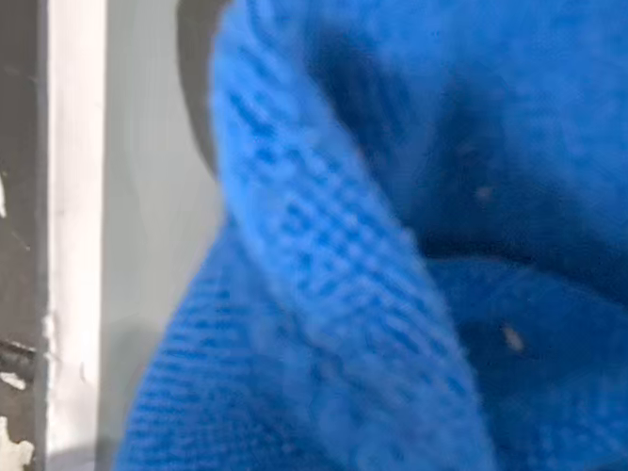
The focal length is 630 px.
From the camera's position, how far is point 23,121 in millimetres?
130

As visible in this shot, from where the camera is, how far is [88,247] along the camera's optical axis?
12.9 centimetres

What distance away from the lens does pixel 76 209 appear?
5.06 inches

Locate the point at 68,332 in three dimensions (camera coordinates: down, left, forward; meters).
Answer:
(0.020, 0.052, 0.131)

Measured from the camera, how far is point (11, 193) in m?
0.13

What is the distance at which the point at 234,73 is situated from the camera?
0.07 meters

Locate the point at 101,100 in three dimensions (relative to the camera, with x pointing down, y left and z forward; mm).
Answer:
(-23, 41, 126)

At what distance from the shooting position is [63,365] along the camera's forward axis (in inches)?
5.18

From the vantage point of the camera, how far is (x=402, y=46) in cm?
6.9

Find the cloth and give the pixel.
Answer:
[588, 427]

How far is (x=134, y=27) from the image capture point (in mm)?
123
